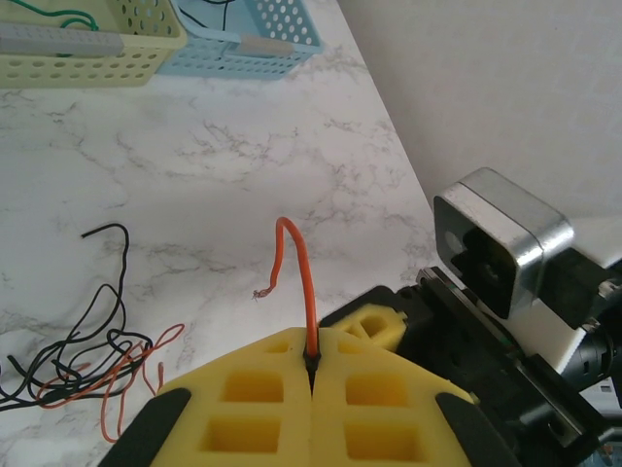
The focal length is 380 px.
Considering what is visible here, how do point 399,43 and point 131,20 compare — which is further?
point 399,43

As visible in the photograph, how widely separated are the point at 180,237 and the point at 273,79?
0.281 metres

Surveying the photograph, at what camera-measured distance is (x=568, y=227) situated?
11.4cm

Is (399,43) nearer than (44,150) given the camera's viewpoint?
No

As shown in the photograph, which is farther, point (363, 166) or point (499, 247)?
point (363, 166)

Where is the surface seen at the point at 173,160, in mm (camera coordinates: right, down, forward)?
(-138, -74, 384)

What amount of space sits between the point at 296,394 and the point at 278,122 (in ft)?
1.567

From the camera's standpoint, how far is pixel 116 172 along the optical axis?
34.1 centimetres

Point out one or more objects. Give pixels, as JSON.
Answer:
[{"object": "red-orange cable", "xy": [306, 282]}]

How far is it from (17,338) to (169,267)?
0.122 meters

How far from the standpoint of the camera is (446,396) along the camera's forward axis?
0.208ft

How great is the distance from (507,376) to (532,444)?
0.093 ft

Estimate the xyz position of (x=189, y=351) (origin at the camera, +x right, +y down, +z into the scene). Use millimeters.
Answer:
(-106, 105, 332)

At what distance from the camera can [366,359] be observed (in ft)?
0.247

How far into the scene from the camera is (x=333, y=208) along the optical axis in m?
0.524

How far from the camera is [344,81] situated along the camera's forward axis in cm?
65.4

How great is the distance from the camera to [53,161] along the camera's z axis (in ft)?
1.016

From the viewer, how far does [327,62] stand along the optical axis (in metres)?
0.635
